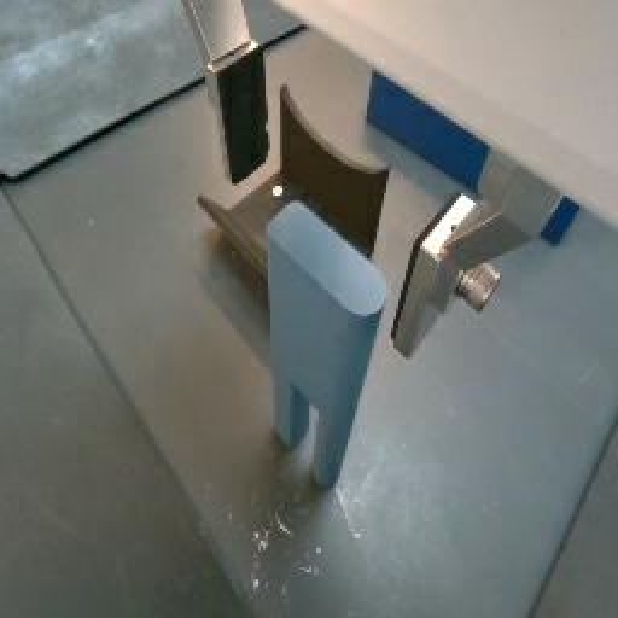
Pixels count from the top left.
Prompt: depth from camera for the surface at (452, 252)
Tell me briefly.
Response: Roughly 10.5 cm.

Prompt: Between the surface at (409, 479) and the surface at (177, 213), which is at greater depth? Answer in a sentence.
Response: The surface at (177, 213) is more distant.

Prompt: Can you tell me whether the surface at (15, 235) or the surface at (529, 143) is closer to the camera? Tell me briefly.
Response: Going with the surface at (529, 143).

Prompt: I'm checking: the surface at (35, 206) further than 60 cm from the camera?
Response: nope

Prompt: From the camera, how far is the surface at (339, 486)? Tell me briefly.
Response: Roughly 25.6 cm.

